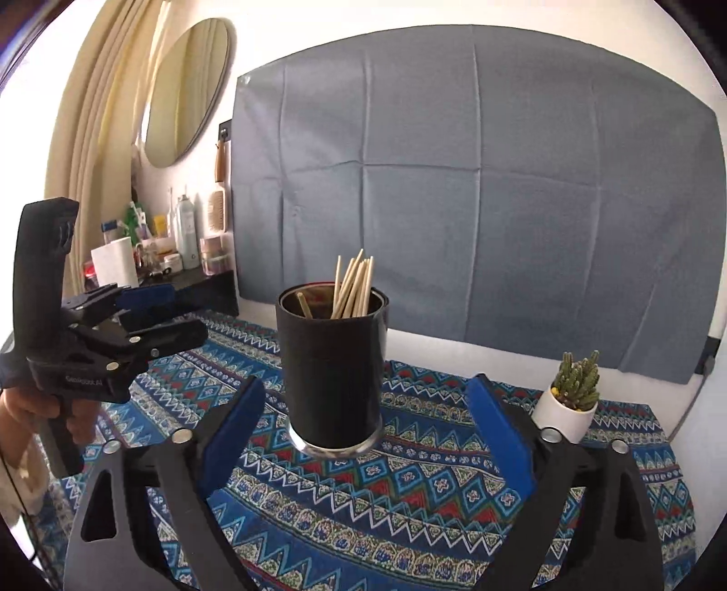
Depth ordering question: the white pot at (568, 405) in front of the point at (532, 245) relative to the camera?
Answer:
yes
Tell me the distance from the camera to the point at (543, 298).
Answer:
roughly 398 mm
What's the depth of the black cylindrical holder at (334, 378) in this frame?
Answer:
roughly 236 mm
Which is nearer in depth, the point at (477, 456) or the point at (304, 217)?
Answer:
the point at (477, 456)
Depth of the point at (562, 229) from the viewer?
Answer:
roughly 350 mm
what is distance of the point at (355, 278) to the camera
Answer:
roughly 293 mm
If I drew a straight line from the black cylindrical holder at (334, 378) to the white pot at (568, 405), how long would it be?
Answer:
roughly 257 mm
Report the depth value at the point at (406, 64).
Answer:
roughly 361 mm
